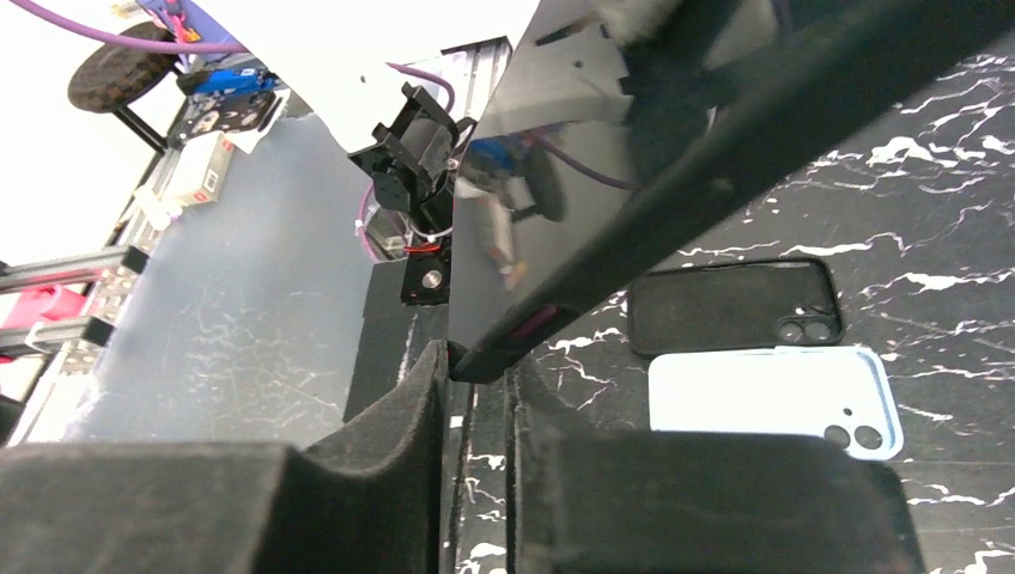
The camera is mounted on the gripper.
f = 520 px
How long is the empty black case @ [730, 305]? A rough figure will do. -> Approx. 15 cm
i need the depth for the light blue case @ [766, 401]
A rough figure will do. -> Approx. 36 cm
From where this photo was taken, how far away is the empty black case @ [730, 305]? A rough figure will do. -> Approx. 40 cm
